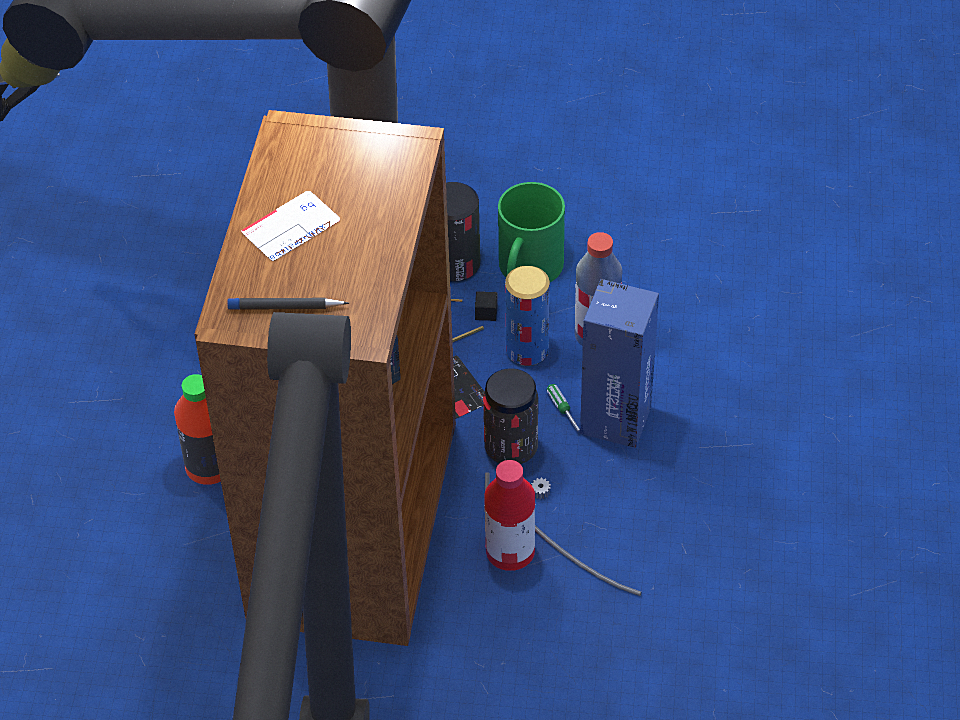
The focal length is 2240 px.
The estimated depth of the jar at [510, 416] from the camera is 259 cm.
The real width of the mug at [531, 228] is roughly 8 cm.
